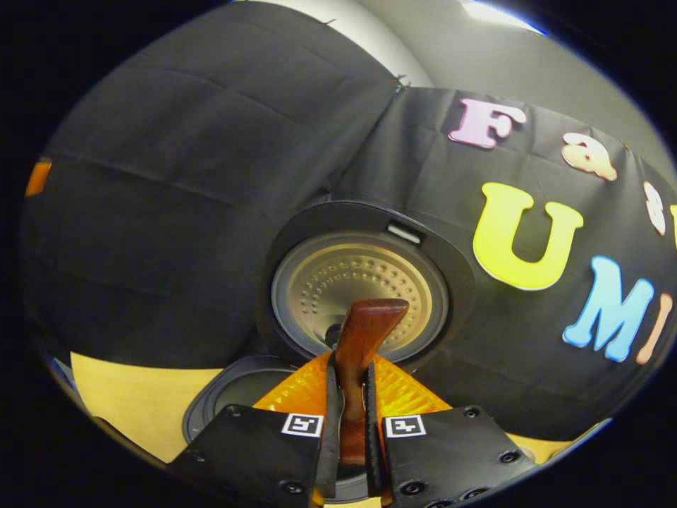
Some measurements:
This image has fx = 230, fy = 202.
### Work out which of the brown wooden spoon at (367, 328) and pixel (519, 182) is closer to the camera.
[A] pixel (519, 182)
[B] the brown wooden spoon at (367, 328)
B

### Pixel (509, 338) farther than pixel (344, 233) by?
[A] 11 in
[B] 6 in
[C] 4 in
A

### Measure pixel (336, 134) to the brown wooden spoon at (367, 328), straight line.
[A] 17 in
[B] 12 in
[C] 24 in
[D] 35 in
D

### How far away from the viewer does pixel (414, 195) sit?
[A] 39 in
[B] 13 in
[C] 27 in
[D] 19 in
C

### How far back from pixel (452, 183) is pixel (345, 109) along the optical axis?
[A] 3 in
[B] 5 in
B

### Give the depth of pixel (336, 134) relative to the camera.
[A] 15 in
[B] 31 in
B

